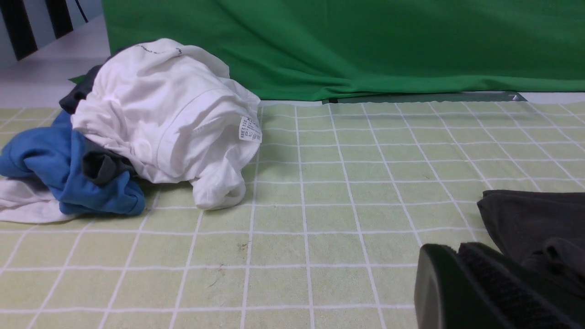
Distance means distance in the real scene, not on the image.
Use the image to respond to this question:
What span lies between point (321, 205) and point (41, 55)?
0.67 metres

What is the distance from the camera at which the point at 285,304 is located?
291 mm

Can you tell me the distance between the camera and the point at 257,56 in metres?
0.63

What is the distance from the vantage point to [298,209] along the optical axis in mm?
383

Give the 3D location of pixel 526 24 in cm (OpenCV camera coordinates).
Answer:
(33.2, -20.7, 59.1)

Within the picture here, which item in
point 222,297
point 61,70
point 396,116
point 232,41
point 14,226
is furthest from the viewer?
point 61,70

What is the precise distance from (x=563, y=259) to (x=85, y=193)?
36.0 centimetres

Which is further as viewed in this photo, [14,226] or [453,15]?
[453,15]

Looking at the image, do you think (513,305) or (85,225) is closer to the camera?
(513,305)

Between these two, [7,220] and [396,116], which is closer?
[7,220]

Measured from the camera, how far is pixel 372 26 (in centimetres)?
60.0

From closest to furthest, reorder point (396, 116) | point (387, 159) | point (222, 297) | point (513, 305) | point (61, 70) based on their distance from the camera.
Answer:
point (513, 305)
point (222, 297)
point (387, 159)
point (396, 116)
point (61, 70)

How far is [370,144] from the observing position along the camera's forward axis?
1.609 feet

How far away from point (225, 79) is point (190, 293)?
0.890 feet

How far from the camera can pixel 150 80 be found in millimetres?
398

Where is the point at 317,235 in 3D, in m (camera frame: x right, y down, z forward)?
(0.020, 0.056, 0.354)

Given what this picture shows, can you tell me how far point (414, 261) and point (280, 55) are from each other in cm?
40.6

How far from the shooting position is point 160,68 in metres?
0.42

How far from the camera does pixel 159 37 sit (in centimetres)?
62.2

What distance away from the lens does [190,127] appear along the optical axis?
390 mm

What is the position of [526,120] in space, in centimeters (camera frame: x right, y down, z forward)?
(30.6, -6.5, 54.7)

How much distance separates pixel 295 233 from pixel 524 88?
47.6 centimetres

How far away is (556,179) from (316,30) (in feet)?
1.20
